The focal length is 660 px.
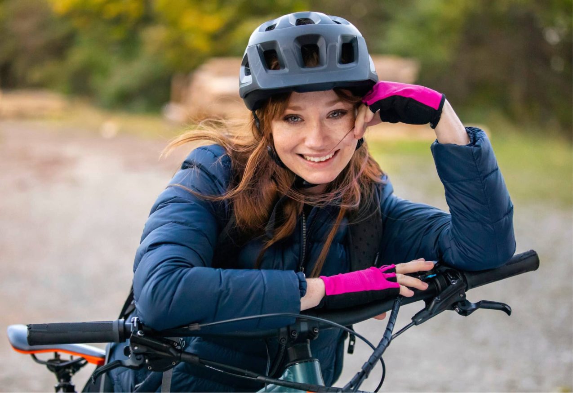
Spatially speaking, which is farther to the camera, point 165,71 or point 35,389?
point 165,71

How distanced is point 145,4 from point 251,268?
67.2 ft

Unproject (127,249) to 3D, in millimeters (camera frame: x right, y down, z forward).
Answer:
(-1840, 618, 7676)

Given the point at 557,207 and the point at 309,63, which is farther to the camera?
the point at 557,207

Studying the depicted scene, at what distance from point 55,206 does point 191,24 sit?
10809 mm

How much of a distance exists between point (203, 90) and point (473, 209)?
1356 cm

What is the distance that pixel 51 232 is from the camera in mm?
8250

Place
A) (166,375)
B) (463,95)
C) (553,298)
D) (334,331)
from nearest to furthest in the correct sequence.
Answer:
(166,375) < (334,331) < (553,298) < (463,95)

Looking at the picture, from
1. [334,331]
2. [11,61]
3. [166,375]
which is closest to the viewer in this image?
[166,375]

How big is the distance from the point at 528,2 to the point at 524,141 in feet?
16.4

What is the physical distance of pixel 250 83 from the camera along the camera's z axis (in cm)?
239

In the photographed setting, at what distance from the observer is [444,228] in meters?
2.49

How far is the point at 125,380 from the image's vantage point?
2477mm

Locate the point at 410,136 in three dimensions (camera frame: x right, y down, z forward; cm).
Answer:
(269, -131, 1430)

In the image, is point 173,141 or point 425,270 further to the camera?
point 173,141

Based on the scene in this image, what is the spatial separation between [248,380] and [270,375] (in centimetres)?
40

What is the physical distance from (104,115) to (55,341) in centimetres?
1876

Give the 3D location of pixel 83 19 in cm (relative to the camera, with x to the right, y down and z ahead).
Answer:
(-673, -587, 2192)

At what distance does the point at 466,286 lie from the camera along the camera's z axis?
2219 millimetres

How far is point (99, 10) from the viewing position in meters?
21.4

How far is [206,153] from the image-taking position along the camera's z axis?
8.14ft

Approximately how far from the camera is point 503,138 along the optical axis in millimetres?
15062

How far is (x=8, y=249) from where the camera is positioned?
7.61 metres
